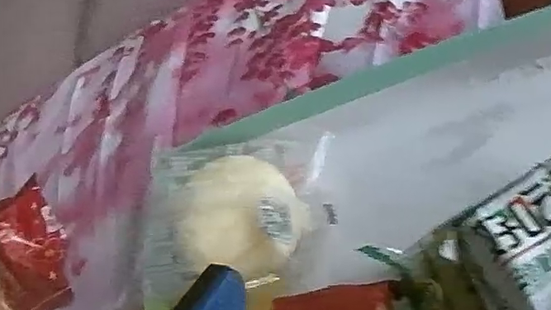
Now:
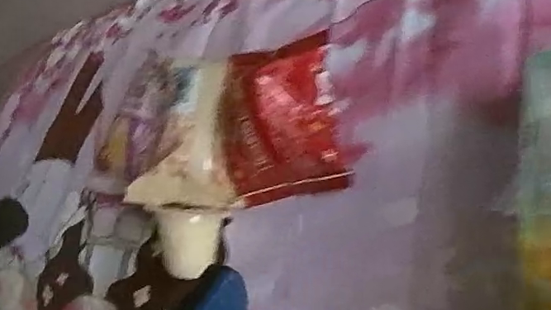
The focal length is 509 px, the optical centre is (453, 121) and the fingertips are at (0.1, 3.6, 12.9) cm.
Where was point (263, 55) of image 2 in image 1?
[7, 201]
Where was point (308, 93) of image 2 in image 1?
[39, 226]
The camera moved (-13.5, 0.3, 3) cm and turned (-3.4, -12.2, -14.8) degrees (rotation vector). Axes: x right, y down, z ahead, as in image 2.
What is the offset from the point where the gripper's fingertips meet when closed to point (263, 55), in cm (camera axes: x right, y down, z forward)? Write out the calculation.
Match in image 1: (7, 201)
Lens distortion: too large to triangulate
Depth ≈ 25.4 cm
Right of the camera ≈ -10.0 cm
Down from the camera ≈ -3.4 cm
Offset = (right, down, depth) - fingertips = (-10.0, -3.4, 25.4) - (0.1, 3.6, 12.9) = (-10.1, -7.0, 12.5) cm
Between the fingers? no
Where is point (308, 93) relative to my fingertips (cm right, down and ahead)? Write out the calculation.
Match in image 1: (39, 226)
Lens distortion: too large to triangulate
Depth ≈ 24.9 cm
Right of the camera ≈ -7.3 cm
Down from the camera ≈ -1.4 cm
Offset = (right, down, depth) - fingertips = (-7.3, -1.4, 24.9) - (0.1, 3.6, 12.9) = (-7.4, -5.0, 12.0) cm
Between the fingers? no
